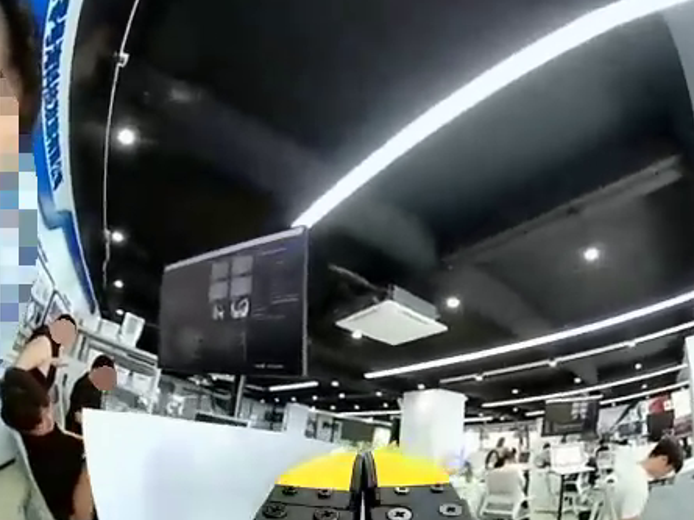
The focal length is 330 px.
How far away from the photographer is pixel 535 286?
3063 millimetres

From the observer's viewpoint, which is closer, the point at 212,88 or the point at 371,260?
the point at 212,88

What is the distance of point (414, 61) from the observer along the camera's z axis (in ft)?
5.388

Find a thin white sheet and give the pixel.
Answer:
[198, 495]

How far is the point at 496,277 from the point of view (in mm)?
3063

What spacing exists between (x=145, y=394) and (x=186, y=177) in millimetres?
2997

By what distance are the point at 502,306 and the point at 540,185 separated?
1801mm

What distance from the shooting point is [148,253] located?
3533mm

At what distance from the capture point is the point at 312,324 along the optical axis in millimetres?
4463

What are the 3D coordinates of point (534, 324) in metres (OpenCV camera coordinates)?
(2.376, 0.754, 3.641)

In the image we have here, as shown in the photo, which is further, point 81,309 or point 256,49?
point 81,309

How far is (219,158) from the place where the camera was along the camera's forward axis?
241.3cm

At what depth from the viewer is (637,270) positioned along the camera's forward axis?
2.452m

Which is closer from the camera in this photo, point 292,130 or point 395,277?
point 292,130

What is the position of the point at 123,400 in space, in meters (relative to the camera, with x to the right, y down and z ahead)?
(-3.202, 1.842, 3.551)

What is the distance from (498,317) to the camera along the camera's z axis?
3665mm

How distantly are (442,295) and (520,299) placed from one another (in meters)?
0.905

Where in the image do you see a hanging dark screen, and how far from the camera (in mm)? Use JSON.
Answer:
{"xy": [234, 303], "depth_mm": 829}

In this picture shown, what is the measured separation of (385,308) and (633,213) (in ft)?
8.514
